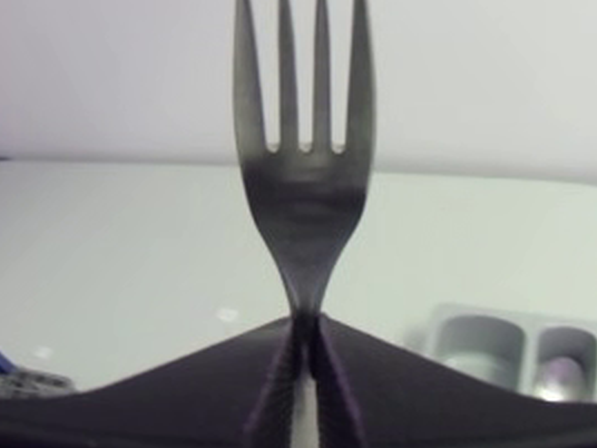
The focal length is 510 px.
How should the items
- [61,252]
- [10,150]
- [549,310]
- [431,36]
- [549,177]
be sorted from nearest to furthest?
[549,310]
[431,36]
[549,177]
[61,252]
[10,150]

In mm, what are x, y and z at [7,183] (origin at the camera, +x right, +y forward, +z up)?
(-564, 866, 71)

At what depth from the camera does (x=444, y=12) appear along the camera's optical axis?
0.518m

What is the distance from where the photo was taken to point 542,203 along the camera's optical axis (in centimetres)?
56.6

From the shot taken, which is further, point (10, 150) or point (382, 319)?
point (10, 150)

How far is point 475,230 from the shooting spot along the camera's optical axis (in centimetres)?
55.8

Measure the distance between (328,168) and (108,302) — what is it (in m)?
0.545

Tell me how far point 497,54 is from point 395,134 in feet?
0.577

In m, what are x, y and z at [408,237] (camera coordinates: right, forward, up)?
(0.126, 0.574, -0.016)

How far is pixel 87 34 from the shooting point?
683mm

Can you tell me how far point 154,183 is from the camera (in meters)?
0.760

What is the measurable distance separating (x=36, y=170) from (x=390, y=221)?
682mm

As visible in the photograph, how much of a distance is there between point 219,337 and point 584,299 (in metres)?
0.378

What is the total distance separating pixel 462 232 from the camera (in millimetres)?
560

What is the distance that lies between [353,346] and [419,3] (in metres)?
0.532

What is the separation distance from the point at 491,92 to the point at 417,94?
3.62 inches

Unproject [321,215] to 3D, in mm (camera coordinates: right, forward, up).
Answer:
(5, 105, 2)

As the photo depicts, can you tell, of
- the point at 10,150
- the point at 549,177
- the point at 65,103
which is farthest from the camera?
the point at 10,150

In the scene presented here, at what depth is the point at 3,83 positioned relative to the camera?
0.812 m

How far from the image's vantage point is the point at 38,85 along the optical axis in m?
0.787

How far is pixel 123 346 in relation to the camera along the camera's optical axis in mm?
526

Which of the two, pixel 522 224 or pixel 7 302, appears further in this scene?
pixel 7 302

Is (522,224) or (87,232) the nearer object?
(522,224)
